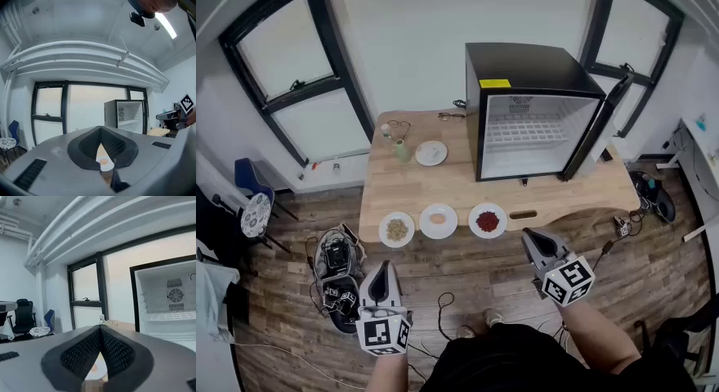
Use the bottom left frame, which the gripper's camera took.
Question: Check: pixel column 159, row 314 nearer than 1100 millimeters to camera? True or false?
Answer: True.

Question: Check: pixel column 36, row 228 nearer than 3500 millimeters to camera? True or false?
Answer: True.

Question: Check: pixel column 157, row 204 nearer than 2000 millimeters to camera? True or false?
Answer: True.

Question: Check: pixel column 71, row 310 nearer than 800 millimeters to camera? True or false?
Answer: False.

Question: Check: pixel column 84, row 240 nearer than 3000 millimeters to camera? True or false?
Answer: True.

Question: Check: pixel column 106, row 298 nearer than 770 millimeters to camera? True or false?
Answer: False.

